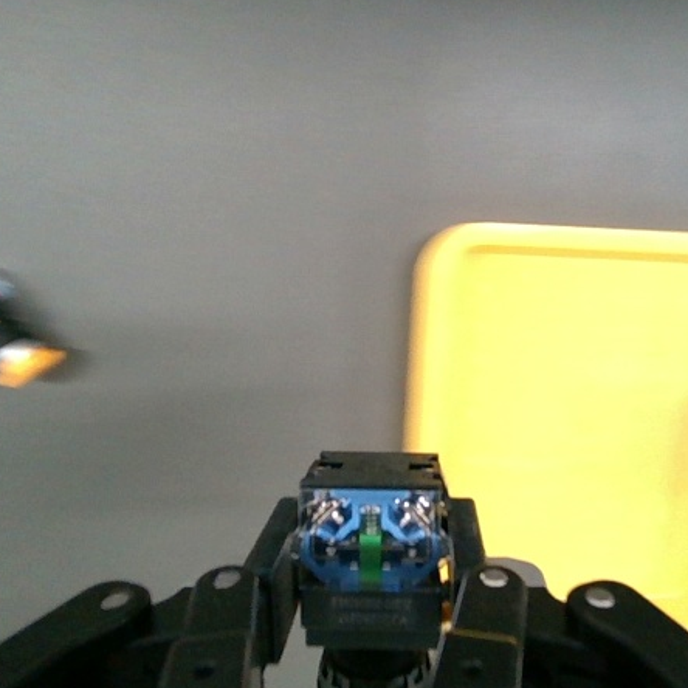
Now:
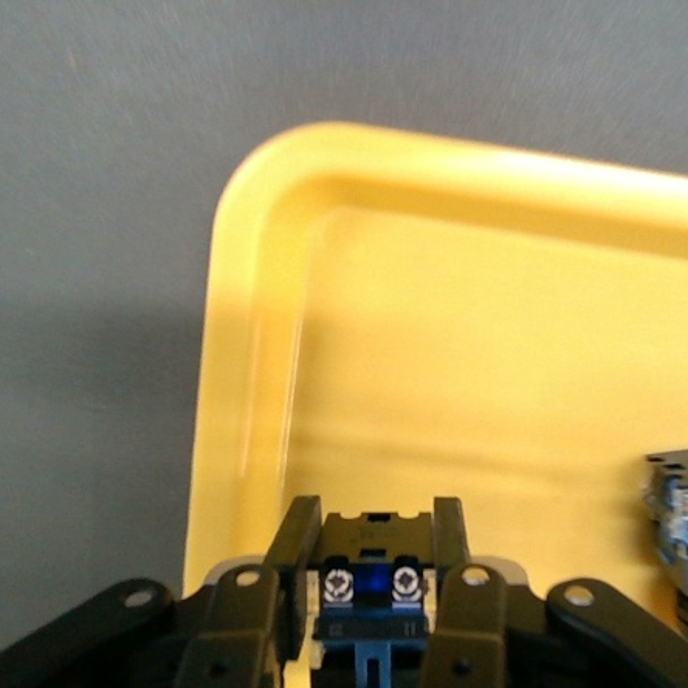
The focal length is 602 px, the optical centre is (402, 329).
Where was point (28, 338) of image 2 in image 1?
[305, 335]
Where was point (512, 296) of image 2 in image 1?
[548, 286]
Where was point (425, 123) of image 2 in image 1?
[501, 208]
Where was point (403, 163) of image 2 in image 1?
[502, 234]
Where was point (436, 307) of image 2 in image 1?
[512, 295]
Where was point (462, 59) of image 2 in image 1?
[517, 177]
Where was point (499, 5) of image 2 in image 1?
[532, 150]
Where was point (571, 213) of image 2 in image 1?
[576, 247]
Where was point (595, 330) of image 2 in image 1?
[588, 298]
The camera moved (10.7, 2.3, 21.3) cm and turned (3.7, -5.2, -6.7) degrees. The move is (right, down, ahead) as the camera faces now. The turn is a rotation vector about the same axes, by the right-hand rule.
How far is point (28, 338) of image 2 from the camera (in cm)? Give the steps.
In image 1: (305, 335)
Lens distortion: small
Corrected for the turn = (305, 335) rotated by (-3.7, 5.2, 6.7) degrees = (358, 366)
Shift in x = 358 - 28 = 330 px
Pixels from centre = 358 - 402 = -44 px
Depth = (focal length · move right - pixels from centre · move ahead) / shift = (602 · 10.7 - (-44) · 21.3) / 330 = (6441.4 - (-937.2)) / 330 = 7378.6 / 330 = 22.4 cm
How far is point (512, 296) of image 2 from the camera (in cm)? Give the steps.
In image 1: (548, 286)
Lens distortion: small
Corrected for the turn = (548, 286) rotated by (-3.7, 5.2, 6.7) degrees = (609, 345)
Shift in x = 609 - 512 = 97 px
Pixels from centre = 609 - 402 = 207 px
Depth = (focal length · move right - pixels from centre · move ahead) / shift = (602 · 10.7 - 207 · 21.3) / 97 = (6441.4 - 4409.1) / 97 = 2032.3 / 97 = 21.0 cm
